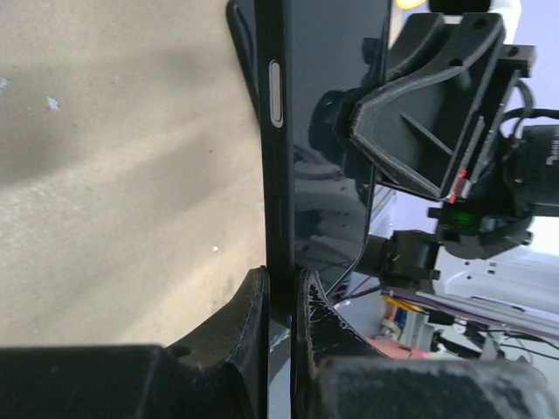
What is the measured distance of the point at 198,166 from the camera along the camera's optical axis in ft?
0.919

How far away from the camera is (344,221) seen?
168mm

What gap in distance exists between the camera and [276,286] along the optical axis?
4.66 inches

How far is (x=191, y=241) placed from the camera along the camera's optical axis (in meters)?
0.290

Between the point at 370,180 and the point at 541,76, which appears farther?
the point at 541,76

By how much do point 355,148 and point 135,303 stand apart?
0.597 feet

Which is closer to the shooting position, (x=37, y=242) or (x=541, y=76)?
(x=37, y=242)

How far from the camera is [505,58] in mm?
193

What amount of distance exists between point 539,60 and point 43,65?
2.258ft

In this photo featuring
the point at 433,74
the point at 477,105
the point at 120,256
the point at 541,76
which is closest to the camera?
the point at 433,74

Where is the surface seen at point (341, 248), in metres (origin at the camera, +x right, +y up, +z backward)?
(0.029, -0.018, -0.173)

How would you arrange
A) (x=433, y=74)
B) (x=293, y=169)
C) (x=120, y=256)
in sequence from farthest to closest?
(x=120, y=256) → (x=433, y=74) → (x=293, y=169)

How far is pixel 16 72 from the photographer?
171 millimetres

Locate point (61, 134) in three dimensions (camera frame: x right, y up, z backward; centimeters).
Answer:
(-10.7, 3.7, -19.2)

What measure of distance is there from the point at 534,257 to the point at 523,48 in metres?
0.209

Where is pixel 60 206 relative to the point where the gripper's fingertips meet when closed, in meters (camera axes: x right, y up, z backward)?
(-0.114, 0.028, -0.051)

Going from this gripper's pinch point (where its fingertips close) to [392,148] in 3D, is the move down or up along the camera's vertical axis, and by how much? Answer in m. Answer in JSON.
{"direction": "up", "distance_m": 0.054}

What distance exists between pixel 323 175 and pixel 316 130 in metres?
0.019

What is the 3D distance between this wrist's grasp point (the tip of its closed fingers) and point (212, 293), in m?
0.192

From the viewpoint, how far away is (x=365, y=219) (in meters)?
0.186

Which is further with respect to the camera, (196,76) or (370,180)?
(196,76)

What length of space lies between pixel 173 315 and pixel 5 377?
27.0 cm

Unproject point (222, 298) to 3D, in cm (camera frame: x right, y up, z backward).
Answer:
(-5.1, -8.0, -34.0)

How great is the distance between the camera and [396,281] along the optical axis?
0.510 meters

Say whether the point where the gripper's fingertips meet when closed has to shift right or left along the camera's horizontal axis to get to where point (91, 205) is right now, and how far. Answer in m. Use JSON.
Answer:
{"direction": "left", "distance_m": 0.106}

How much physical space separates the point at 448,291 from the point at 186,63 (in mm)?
412

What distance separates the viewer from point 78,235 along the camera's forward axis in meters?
0.210
